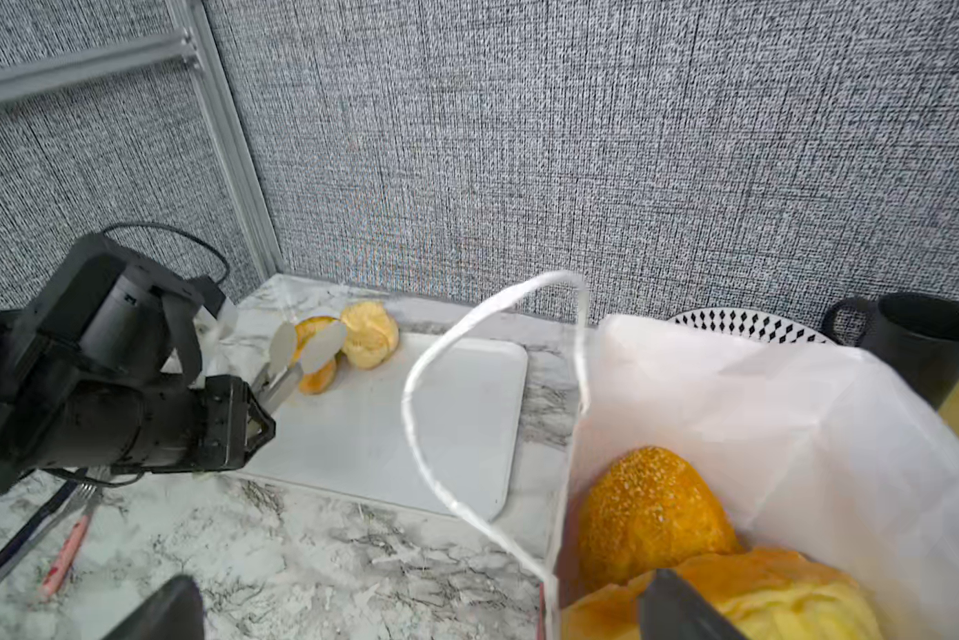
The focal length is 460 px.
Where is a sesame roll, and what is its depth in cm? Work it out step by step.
Pixel: (648, 513)
Endpoints: (576, 532), (713, 493)
Size in pixels = sqrt((713 - 576)^2 + (532 - 493)^2) = 142 px
True size ≈ 8.2 cm
Distance = focal length * true size / size in pixels = 460 * 8.2 / 142 = 26.6 cm
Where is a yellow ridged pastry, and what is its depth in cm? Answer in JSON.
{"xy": [796, 621], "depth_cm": 18.6}
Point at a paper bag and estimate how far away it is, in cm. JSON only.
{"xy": [846, 455], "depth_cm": 21.4}
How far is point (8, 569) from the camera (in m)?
0.503
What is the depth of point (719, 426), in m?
0.261
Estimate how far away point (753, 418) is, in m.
0.249
